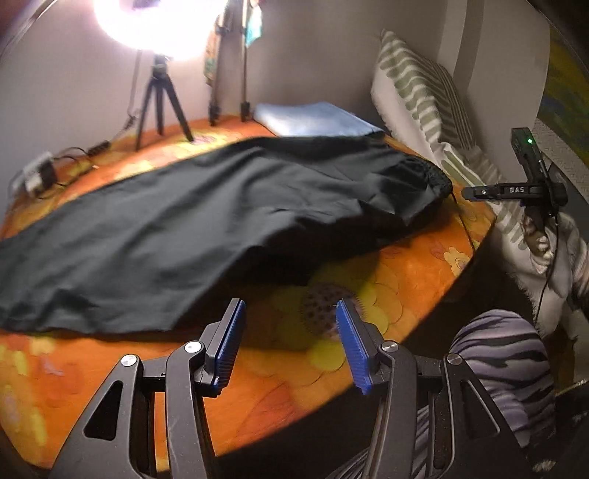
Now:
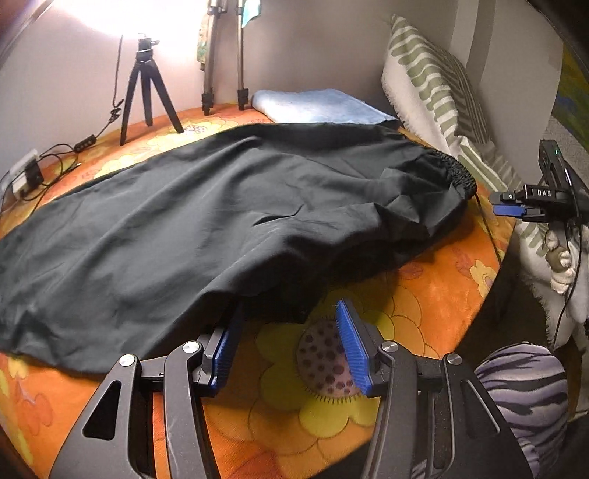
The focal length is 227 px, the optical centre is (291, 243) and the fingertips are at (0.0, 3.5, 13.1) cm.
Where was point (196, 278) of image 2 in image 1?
[224, 252]
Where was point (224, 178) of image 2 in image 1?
[237, 181]
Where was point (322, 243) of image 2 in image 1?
[320, 226]
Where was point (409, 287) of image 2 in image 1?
[389, 264]
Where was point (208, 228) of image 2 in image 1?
[230, 218]
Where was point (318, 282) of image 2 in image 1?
[315, 258]
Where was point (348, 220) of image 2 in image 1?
[338, 212]
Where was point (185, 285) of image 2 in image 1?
[215, 257]
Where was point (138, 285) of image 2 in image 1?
[176, 259]
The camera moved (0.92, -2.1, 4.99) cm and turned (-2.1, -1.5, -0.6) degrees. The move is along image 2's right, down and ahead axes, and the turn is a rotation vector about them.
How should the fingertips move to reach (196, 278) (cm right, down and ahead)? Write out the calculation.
Match in image 1: (224, 252)
Lens distortion: too large to triangulate
Estimated depth ≈ 13.0 cm
Right of the camera ≈ -5.9 cm
Down from the camera ≈ 2.2 cm
Offset = (right, down, depth) - fingertips = (-5.9, 2.2, 13.0) - (0.0, 3.5, 13.1) = (-5.9, -1.3, -0.1) cm
Is that point where the fingertips would close? no
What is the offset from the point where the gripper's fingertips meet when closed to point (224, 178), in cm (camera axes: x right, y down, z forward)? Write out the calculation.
Match in image 1: (237, 181)
Lens distortion: too large to triangulate
Estimated depth ≈ 19.8 cm
Right of the camera ≈ -6.3 cm
Down from the camera ≈ -6.0 cm
Offset = (right, down, depth) - fingertips = (-6.3, -6.0, 19.8) - (0.0, 3.5, 13.1) = (-6.3, -9.5, 6.7) cm
Is that point where the fingertips would close? no
